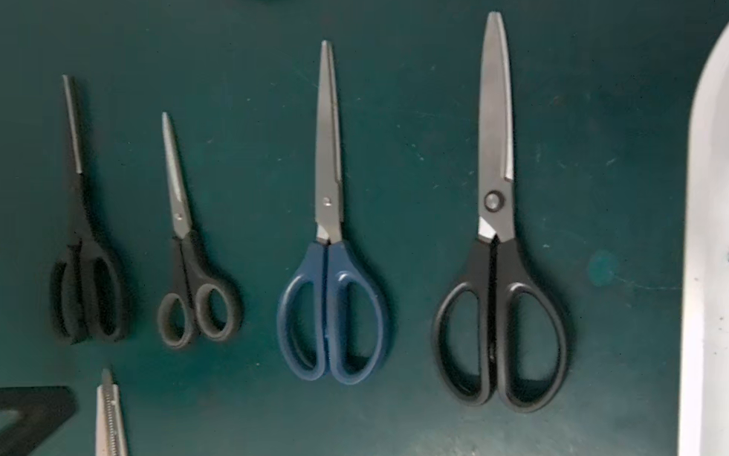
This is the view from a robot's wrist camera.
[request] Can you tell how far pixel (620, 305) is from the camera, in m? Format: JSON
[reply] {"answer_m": 0.201}
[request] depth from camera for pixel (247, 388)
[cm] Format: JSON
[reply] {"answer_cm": 30.7}
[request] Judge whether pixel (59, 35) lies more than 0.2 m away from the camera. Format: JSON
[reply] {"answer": true}
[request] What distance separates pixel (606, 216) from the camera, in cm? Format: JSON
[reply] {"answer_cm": 20.7}
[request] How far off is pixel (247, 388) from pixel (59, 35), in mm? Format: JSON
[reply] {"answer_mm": 286}
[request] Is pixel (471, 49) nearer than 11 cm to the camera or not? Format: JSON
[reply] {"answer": false}
